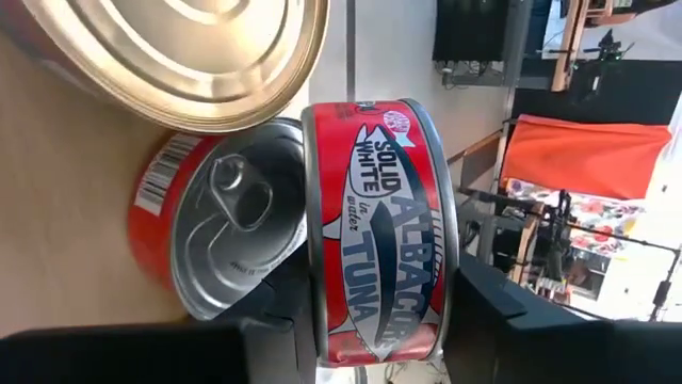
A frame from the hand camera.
[INFO] the red-sided tin near <379, 198> width estimate: 33mm
[INFO] sensor-to-red-sided tin near <379, 198> distance: 78mm
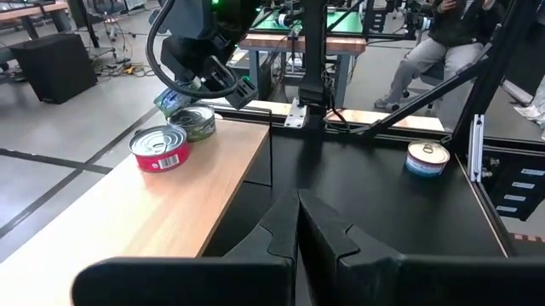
[INFO] the red-sided can near <157, 144> width estimate: 78mm
[INFO] sensor-to-tin near <428, 155> distance: 613mm
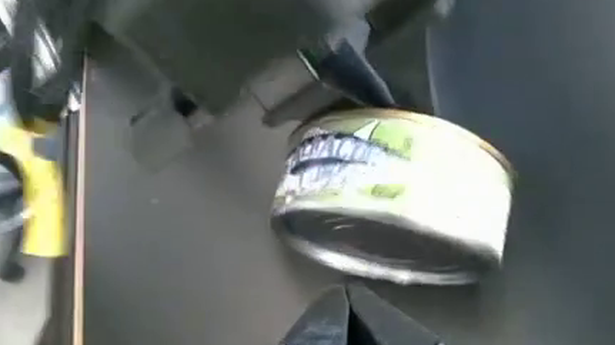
[INFO] the green-sided round can near <393, 196> width estimate: 82mm
[INFO] sensor-to-green-sided round can near <393, 196> distance: 147mm
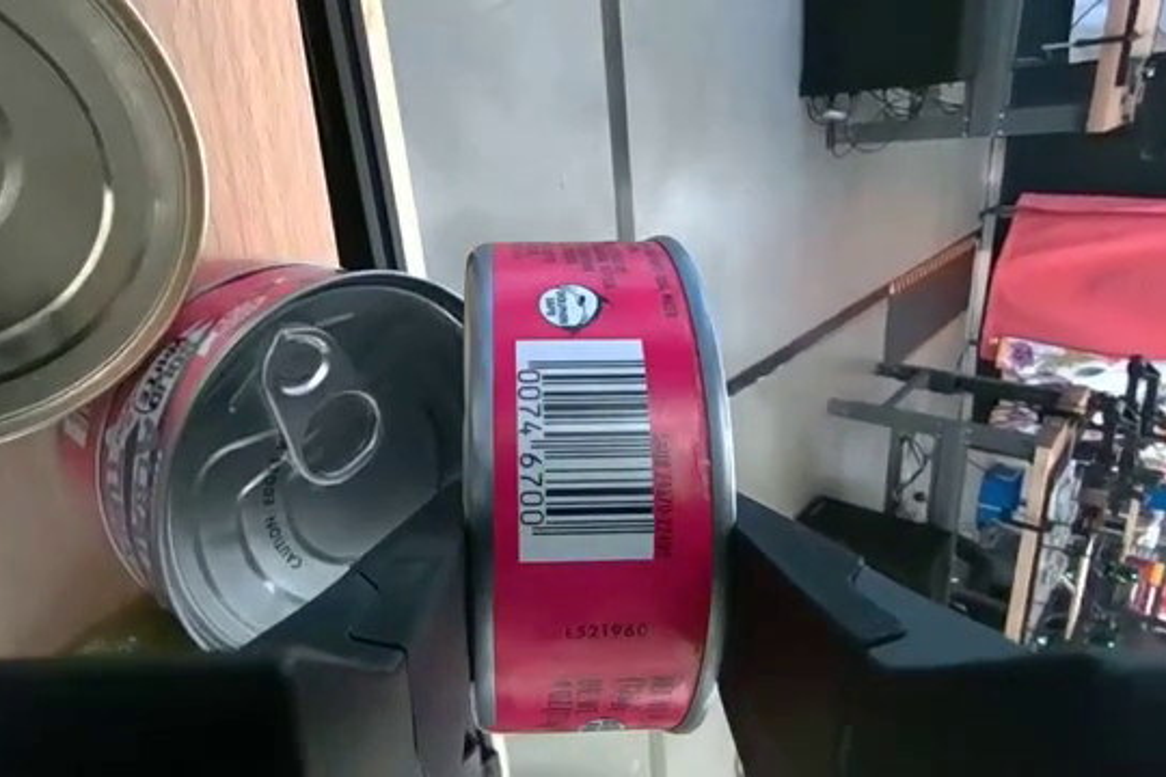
[INFO] the tin near <599, 506> width estimate: 33mm
[INFO] sensor-to-silver lid near <14, 212> distance: 116mm
